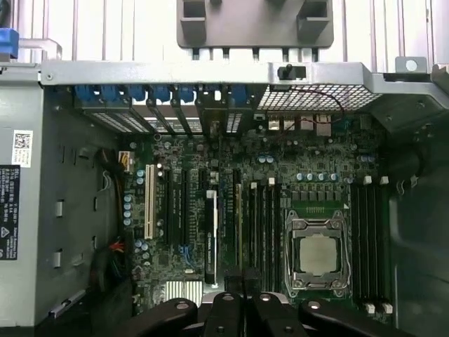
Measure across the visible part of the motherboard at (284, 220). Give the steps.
Physical span ≈ 31.6 cm
Edges: (123, 225), (387, 217)
Apparent span = √((387 − 123)² + (225 − 217)²) = 264 px
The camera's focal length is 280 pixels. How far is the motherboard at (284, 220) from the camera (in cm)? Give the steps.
Distance = focal length × physical span ÷ apparent span = 280 × 31.6 ÷ 264 = 33.5 cm
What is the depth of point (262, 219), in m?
0.333
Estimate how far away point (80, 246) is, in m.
0.246
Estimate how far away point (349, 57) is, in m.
0.369
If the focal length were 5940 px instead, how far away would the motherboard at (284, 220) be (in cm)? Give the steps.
Distance = focal length × physical span ÷ apparent span = 5940 × 31.6 ÷ 264 = 711.0 cm
